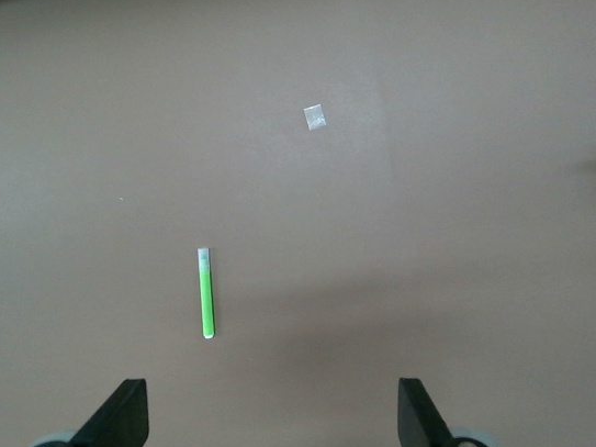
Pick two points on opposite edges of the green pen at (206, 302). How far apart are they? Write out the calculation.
Physical size ≈ 13.0 cm
Endpoints: (203, 248), (209, 337)
Apparent size = √((209 - 203)² + (337 - 248)²) = 89 px
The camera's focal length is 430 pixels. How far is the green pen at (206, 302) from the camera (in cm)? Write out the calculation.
Depth = focal length × physical size / apparent size = 430 × 13.0 / 89 = 62.8 cm
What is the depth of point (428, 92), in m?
0.562
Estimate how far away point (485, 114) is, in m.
0.558
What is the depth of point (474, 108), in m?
0.559
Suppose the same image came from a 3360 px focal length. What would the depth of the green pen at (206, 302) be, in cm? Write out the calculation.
Depth = focal length × physical size / apparent size = 3360 × 13.0 / 89 = 490.8 cm
